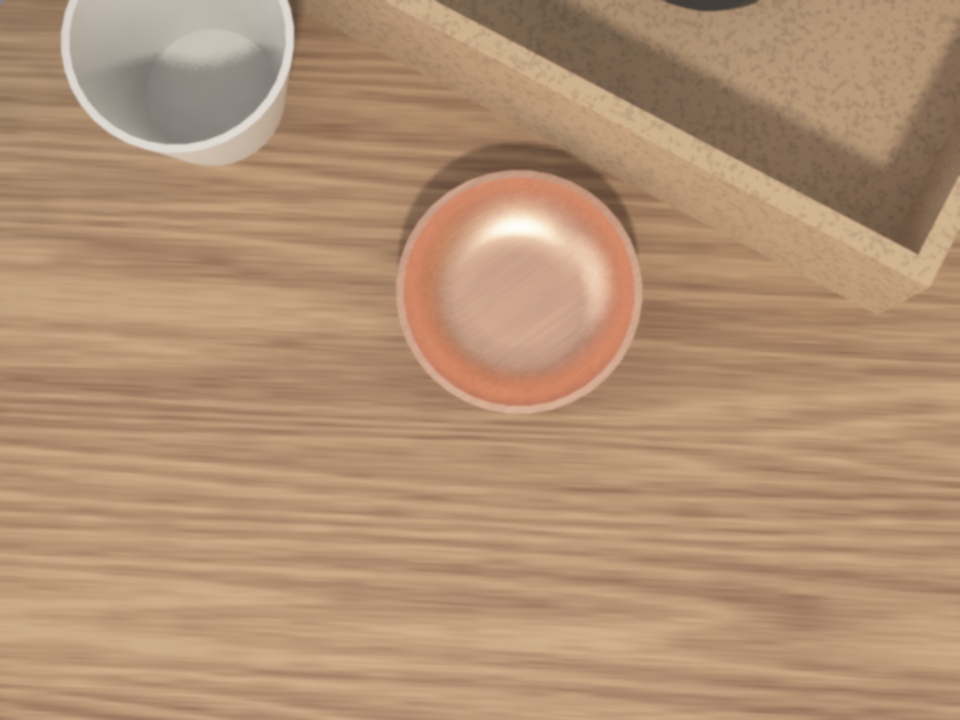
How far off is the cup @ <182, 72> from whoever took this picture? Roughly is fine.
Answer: About 65 centimeters.
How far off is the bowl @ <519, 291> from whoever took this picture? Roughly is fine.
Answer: About 64 centimeters.
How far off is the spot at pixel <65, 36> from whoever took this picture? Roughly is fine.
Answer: About 57 centimeters.
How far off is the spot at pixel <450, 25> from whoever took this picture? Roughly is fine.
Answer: About 58 centimeters.
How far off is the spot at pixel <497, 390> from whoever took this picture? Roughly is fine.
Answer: About 62 centimeters.
